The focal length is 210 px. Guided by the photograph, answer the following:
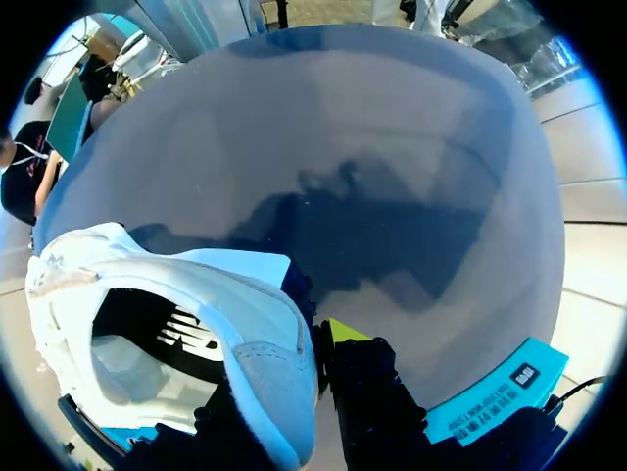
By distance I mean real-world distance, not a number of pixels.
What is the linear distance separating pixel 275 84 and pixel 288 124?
0.06 meters

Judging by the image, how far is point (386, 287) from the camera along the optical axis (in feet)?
0.66

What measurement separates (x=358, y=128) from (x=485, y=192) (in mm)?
192

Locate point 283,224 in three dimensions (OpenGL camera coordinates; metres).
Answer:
(-0.027, 0.015, -0.198)

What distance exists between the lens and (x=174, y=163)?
0.19 meters

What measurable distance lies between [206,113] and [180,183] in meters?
0.09

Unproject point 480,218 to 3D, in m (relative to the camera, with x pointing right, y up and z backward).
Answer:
(0.219, 0.028, -0.201)

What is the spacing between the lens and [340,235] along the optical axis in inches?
7.83

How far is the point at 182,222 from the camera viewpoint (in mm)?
196

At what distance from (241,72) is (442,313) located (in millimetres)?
392

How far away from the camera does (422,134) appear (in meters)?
0.20

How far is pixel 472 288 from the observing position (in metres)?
0.20

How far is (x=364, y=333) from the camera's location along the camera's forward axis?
203mm

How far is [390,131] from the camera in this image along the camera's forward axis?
19.5 centimetres

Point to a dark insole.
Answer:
[175, 334]
